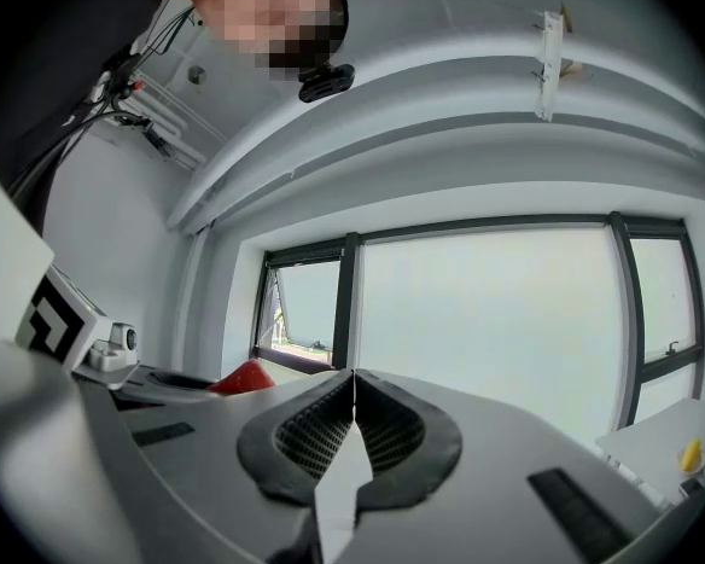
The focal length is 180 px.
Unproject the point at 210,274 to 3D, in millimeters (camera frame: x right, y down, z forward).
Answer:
(-1400, -66, 1538)

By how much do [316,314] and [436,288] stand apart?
2.998 ft

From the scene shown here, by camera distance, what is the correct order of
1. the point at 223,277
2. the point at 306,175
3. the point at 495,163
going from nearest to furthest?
1. the point at 495,163
2. the point at 306,175
3. the point at 223,277

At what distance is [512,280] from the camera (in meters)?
0.733

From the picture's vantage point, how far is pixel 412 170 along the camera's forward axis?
73.3 centimetres

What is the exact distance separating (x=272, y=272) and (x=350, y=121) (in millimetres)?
1293

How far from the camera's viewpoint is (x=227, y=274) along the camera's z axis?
1.329 metres

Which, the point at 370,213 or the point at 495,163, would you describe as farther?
the point at 370,213

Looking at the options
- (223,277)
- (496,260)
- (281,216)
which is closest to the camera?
(496,260)

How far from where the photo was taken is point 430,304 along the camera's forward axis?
91.4 cm

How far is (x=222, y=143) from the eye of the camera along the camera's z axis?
1.615 m

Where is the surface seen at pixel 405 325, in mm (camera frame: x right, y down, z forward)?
(285, 237, 957)

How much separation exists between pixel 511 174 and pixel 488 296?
0.565 m

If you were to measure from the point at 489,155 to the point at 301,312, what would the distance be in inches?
63.11

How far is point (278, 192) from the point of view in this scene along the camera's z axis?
107.7 centimetres

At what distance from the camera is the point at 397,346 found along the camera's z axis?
95.2 cm

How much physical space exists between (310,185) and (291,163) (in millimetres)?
235

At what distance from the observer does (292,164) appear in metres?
0.792

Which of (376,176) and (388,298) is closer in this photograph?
(376,176)

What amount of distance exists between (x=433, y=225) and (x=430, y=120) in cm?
52.8

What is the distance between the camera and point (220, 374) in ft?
3.762

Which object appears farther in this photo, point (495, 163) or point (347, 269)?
point (347, 269)

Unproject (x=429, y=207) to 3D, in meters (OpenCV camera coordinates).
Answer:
(0.362, -0.353, 0.786)
